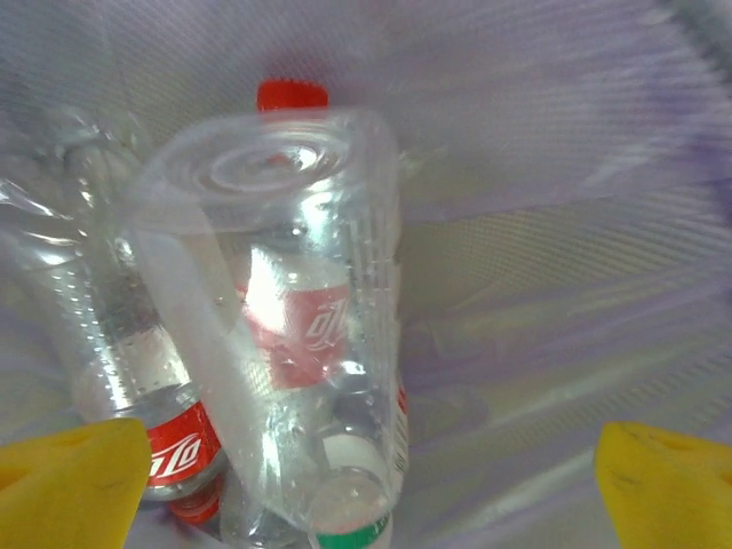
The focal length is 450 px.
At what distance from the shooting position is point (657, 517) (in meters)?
0.08

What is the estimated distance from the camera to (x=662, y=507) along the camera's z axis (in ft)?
0.24

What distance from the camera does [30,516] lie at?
64 mm

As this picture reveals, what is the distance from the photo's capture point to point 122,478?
0.287ft

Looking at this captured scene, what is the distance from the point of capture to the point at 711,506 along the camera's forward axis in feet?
0.21

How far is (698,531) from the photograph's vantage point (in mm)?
66

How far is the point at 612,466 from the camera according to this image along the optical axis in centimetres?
9.0

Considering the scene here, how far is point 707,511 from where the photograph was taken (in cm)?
6.5

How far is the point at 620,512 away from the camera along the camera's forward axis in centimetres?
8.7
